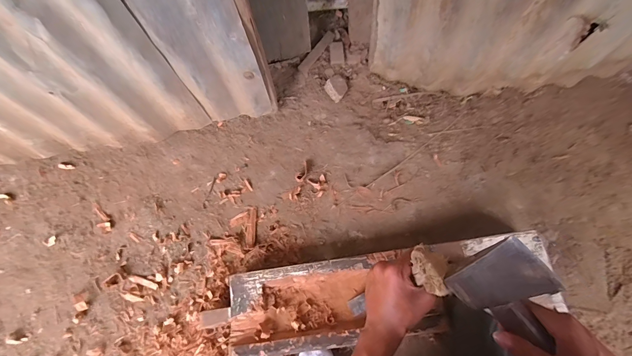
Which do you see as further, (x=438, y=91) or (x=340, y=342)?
(x=438, y=91)

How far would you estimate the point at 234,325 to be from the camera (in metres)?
0.53

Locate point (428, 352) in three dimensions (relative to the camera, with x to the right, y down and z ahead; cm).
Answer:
(20.3, 31.5, 55.6)

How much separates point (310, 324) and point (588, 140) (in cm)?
65.8

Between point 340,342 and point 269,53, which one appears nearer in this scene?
point 340,342

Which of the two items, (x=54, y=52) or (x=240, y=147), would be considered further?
(x=240, y=147)

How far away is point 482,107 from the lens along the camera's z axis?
0.68 metres

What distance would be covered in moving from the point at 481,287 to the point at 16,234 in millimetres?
848

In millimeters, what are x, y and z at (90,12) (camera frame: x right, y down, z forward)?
(-275, -201, 375)

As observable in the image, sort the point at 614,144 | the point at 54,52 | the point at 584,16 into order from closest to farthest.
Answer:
the point at 54,52, the point at 584,16, the point at 614,144

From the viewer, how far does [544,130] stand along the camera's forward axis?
0.64 m

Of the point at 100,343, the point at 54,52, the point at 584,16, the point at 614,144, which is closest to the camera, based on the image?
the point at 54,52

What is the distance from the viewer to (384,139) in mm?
674

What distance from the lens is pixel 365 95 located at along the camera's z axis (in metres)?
0.70

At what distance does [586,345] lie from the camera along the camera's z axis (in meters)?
0.32

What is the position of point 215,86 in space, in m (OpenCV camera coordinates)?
(-0.183, -0.166, 0.558)

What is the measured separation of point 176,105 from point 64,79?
16.4 cm

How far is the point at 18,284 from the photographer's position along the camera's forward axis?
596 millimetres

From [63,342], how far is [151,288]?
0.593 ft

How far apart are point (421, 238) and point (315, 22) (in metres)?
0.56

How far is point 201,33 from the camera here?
0.46 meters

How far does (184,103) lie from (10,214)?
449 mm

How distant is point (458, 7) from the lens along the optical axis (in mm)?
485
